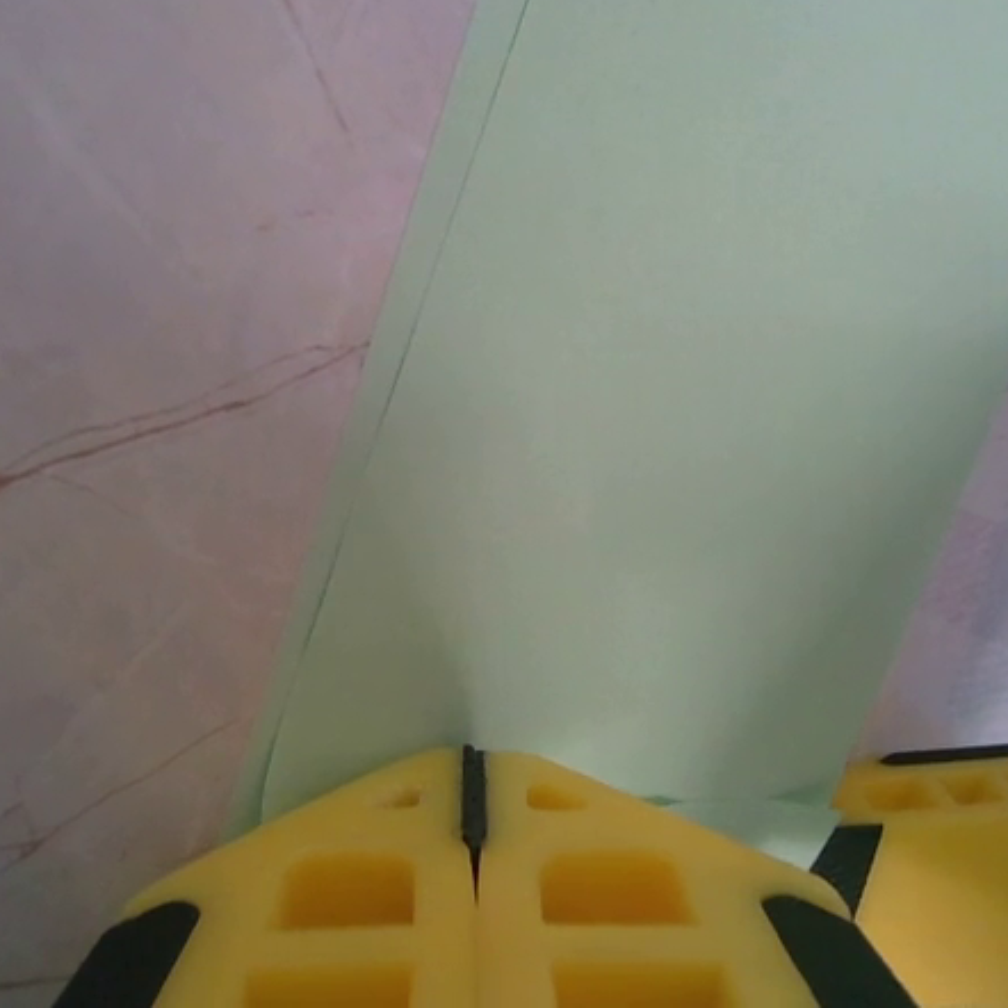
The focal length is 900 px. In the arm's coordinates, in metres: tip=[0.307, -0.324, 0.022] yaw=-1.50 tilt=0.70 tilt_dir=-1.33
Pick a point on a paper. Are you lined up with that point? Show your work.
Paper: pixel (737, 254)
Spot straight below the gripper: (456, 786)
Gap right in the image ≈ 0.037 m
Gap up in the image ≈ 0.053 m
Image right, in the arm's axes = (cos(yaw), sin(yaw)) = (cos(-1.50), sin(-1.50)) = (0.071, -0.997)
Image up, in the arm's axes = (-sin(yaw), cos(yaw)) = (0.997, 0.071)
Move = gap right * image right + gap up * image up = 0.037 * (0.071, -0.997) + 0.053 * (0.997, 0.071) = (0.055, -0.033) m
Goal = tip + move = (0.307, -0.324) + (0.055, -0.033) = (0.362, -0.357) m
Distance to move = sqrt(0.055^2 + (-0.033)^2) = 0.064 m
Lined up (within 0.02 m)? 0.064 >= 0.02, so no
